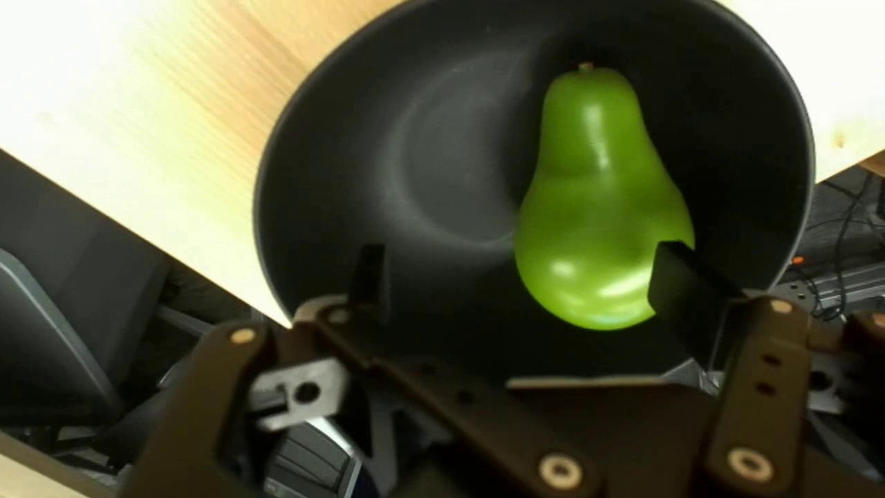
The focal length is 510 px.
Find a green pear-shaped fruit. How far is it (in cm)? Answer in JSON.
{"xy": [603, 208], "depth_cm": 17.0}
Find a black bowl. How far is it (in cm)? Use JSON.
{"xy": [397, 167], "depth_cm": 20.7}
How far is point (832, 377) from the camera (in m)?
0.11
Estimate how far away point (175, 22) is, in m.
0.18
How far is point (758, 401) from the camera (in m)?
0.08
